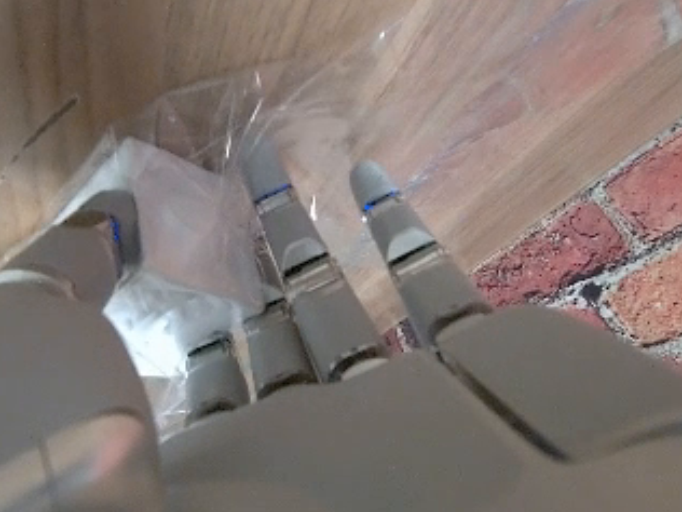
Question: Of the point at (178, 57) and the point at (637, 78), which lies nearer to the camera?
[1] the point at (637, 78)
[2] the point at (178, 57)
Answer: [2]

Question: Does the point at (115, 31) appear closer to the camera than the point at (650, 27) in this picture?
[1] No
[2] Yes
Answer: [2]

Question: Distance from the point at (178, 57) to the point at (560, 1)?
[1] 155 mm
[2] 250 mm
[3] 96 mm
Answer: [3]

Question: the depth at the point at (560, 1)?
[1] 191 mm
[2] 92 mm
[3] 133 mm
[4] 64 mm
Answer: [3]

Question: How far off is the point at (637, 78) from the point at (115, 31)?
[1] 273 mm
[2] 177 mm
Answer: [2]

